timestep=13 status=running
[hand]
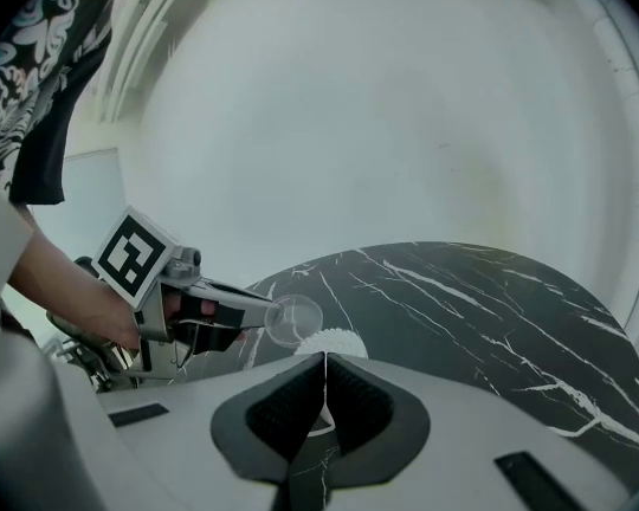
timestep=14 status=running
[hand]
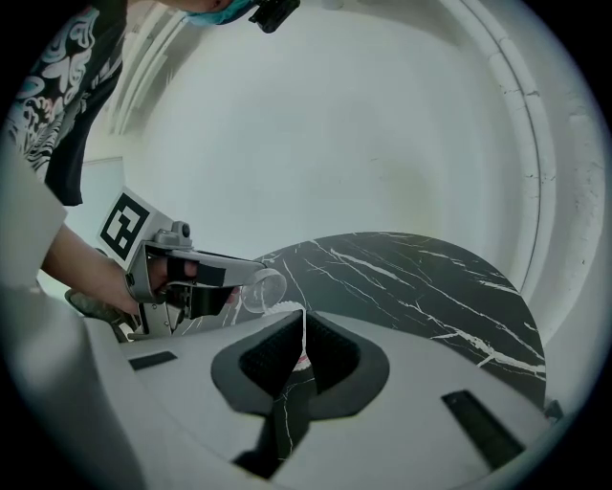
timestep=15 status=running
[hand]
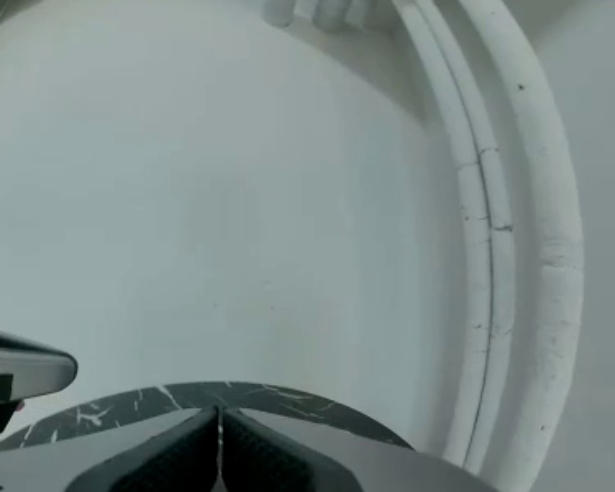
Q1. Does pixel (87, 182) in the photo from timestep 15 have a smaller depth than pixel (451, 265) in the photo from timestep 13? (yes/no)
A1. No.

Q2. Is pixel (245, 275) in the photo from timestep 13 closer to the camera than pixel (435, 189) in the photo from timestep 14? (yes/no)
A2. No.

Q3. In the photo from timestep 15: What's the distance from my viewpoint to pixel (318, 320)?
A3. 71.0cm.

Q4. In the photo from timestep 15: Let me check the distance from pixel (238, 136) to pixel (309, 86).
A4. 31.2cm.

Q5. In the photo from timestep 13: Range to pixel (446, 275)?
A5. 29.9cm.

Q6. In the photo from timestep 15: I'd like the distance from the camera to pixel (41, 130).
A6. 52.2cm.

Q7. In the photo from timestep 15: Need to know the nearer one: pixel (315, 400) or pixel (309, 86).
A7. Pixel (315, 400).

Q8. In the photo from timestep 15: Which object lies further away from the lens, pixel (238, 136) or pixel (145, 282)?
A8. Pixel (238, 136).

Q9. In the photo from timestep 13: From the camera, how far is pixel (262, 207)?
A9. 79.4cm.

